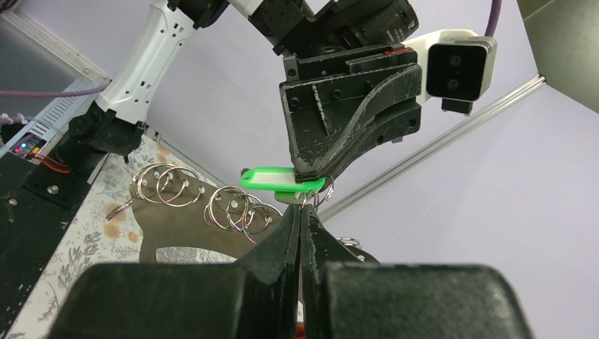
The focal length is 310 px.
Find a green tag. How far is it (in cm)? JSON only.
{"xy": [263, 178], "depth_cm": 17.5}
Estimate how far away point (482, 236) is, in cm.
78.8
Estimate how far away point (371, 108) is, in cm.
19.7
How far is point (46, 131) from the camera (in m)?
0.537
